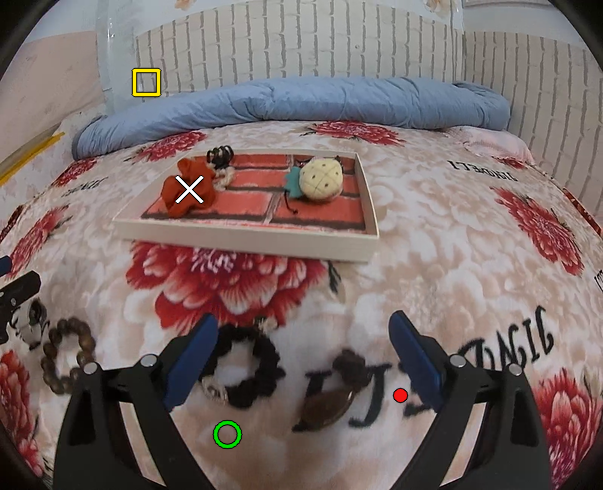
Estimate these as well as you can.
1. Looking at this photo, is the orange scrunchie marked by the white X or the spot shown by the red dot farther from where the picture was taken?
the orange scrunchie marked by the white X
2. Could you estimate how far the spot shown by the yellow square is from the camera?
82.3 centimetres
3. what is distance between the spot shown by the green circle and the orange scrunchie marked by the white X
28.8 centimetres
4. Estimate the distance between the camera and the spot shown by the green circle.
11.0 centimetres
